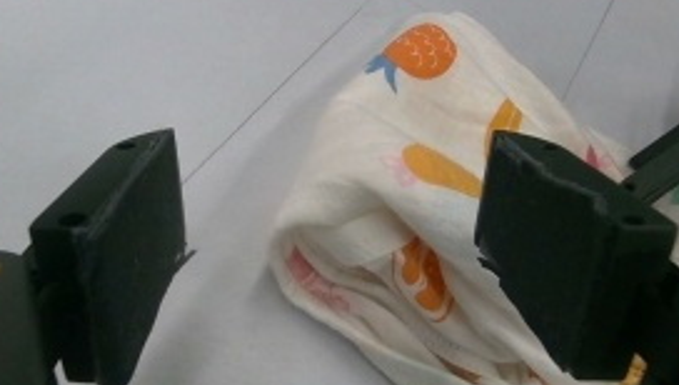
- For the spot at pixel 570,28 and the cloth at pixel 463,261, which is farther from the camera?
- the spot at pixel 570,28
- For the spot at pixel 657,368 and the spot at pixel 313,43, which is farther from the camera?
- the spot at pixel 313,43
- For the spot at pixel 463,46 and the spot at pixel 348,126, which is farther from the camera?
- the spot at pixel 463,46
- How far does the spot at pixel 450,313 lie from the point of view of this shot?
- 5.8 inches
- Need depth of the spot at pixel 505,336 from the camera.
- 5.6 inches
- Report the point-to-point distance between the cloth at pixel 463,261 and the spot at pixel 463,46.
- 3.5 inches
